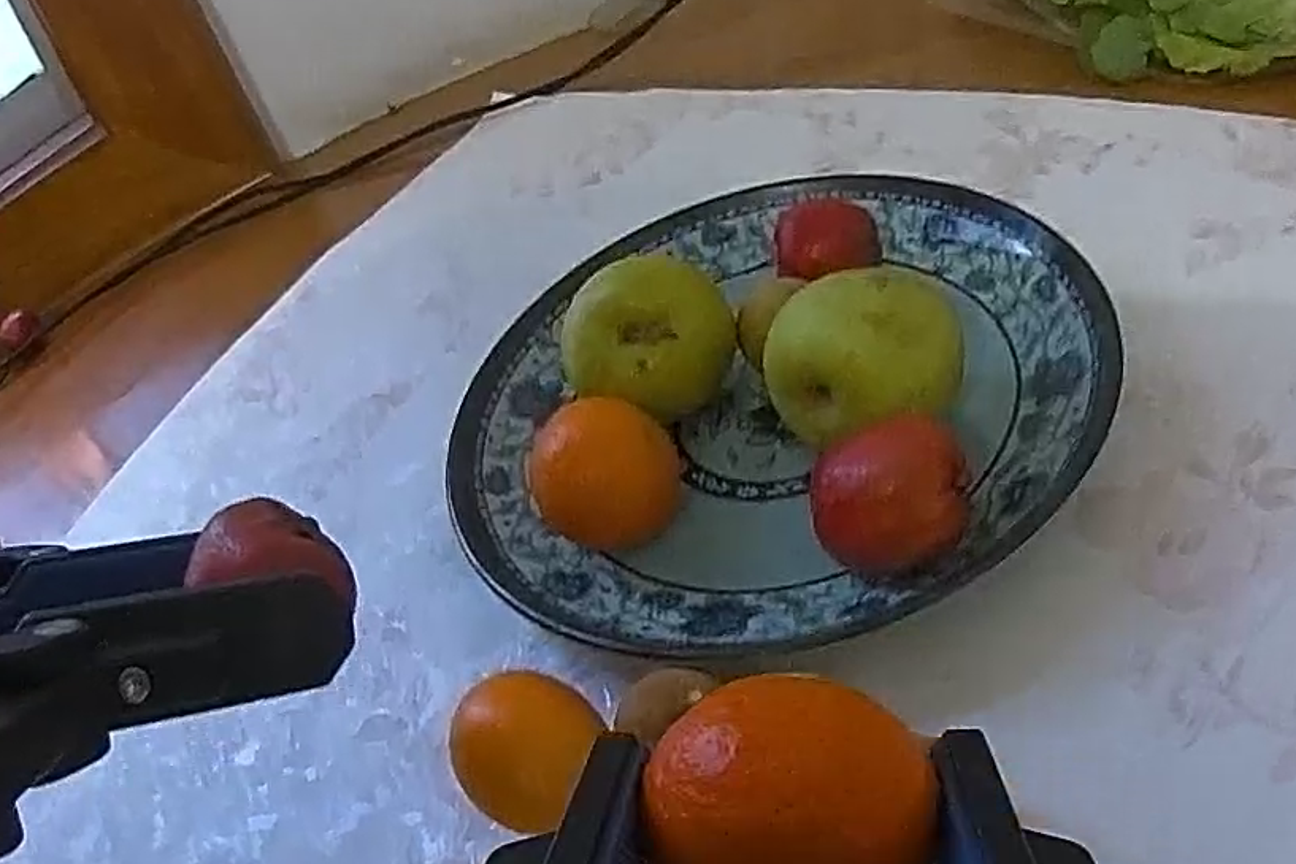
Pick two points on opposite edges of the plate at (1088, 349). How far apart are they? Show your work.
Real span ≈ 17.3 cm
Edge pixels: (450, 511), (1119, 324)
Apparent span = √((1119 − 450)² + (511 − 324)²) = 695 px
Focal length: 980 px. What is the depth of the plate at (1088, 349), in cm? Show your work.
Depth = focal length × real span ÷ apparent span = 980 × 17.3 ÷ 695 = 24.4 cm
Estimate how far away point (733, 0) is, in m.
0.507
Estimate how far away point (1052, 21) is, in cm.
35.9
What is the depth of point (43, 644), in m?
0.097
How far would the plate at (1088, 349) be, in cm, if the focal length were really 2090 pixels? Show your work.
Depth = focal length × real span ÷ apparent span = 2090 × 17.3 ÷ 695 = 52.0 cm
